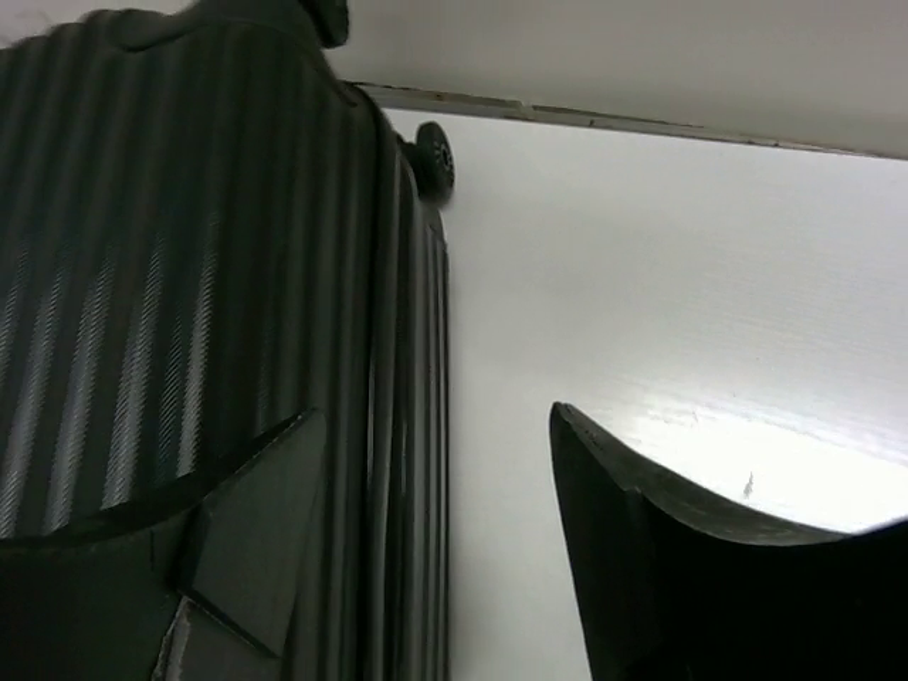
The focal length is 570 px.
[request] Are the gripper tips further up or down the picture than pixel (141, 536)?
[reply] In the picture, the gripper tips appear further up.
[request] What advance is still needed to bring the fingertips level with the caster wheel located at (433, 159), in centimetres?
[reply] The caster wheel located at (433, 159) is 24.6 cm ahead.
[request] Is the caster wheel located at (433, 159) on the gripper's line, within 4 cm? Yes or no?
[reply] No
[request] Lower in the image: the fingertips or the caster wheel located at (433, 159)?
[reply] The fingertips are lower in the image.
